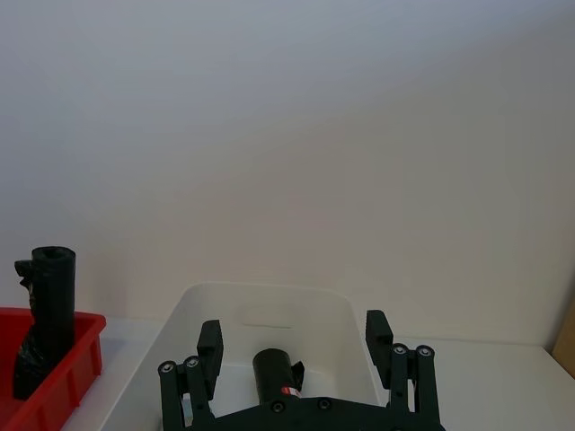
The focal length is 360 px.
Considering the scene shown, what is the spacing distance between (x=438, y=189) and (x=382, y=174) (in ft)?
0.241

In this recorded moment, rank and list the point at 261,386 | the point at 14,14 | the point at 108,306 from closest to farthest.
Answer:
the point at 261,386
the point at 14,14
the point at 108,306

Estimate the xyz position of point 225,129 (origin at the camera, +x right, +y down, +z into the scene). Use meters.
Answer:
(-0.074, -0.106, 0.434)

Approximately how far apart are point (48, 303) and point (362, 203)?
0.370 m

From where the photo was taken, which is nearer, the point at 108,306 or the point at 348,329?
the point at 348,329

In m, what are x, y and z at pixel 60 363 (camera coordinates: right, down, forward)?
(-0.225, 0.147, 0.349)

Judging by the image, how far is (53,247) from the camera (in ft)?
1.230

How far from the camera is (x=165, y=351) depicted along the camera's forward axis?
32.9 cm

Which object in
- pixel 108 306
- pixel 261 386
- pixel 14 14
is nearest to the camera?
pixel 261 386

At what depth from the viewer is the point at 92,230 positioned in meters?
0.492

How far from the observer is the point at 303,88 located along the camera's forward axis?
412mm

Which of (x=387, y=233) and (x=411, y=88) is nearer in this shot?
(x=411, y=88)

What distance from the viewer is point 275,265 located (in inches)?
19.43

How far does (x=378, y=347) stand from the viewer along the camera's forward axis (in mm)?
147

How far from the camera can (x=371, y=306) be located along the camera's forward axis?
1.663 feet

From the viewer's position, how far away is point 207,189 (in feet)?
1.515

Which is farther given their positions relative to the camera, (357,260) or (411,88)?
(357,260)

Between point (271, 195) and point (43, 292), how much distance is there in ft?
0.886

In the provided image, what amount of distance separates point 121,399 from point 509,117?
0.476 meters

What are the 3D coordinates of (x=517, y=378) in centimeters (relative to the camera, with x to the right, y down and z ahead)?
(28.7, 20.3, 43.6)

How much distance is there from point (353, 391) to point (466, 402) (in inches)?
6.23

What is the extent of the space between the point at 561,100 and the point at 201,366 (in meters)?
0.470

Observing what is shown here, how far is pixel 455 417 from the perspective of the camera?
15.12 inches
